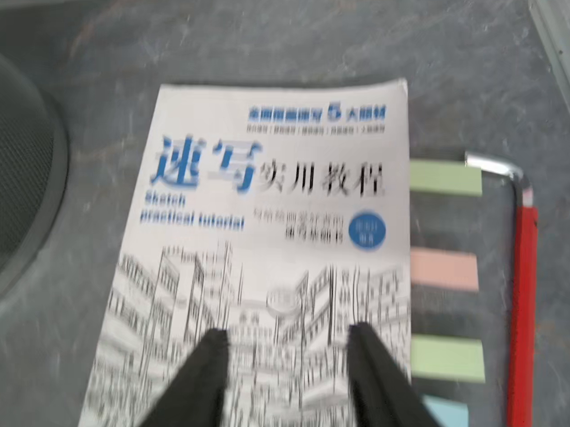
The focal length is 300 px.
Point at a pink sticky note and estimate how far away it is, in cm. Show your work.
Pixel: (437, 268)
Edge pixels: (411, 265), (477, 272)
Span in pixels = √((477 − 411)² + (272 − 265)²) = 66 px
Real span ≈ 4.4 cm
Distance = focal length × real span ÷ span in pixels = 300 × 4.4 ÷ 66 = 20.0 cm
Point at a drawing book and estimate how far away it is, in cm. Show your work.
Pixel: (266, 244)
Edge pixels: (113, 268), (409, 268)
Span in pixels = 409 − 113 = 296 px
Real span ≈ 21.4 cm
Distance = focal length × real span ÷ span in pixels = 300 × 21.4 ÷ 296 = 21.7 cm
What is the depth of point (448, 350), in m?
0.188
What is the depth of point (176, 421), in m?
0.060
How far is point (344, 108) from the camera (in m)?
0.250
